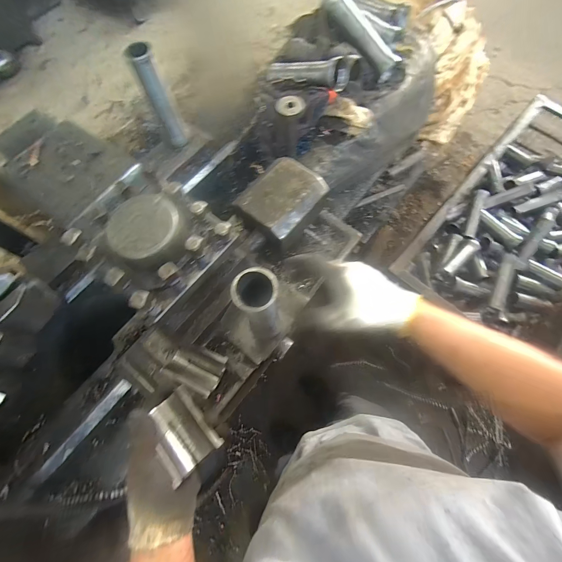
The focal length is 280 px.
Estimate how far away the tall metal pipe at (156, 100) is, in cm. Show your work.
Edges: (133, 42), (183, 146)
Actual size ≈ 23.2 cm
Size in pixels = √((183 − 133)² + (146 − 42)²) = 115 px
Depth = focal length × actual size ÷ size in pixels = 280 × 23.2 ÷ 115 = 56.5 cm
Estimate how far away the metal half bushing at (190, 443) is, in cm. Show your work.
Edges: (154, 405), (199, 466)
Actual size ≈ 9.3 cm
Size in pixels = √((199 − 154)² + (466 − 405)²) = 76 px
Depth = focal length × actual size ÷ size in pixels = 280 × 9.3 ÷ 76 = 34.3 cm
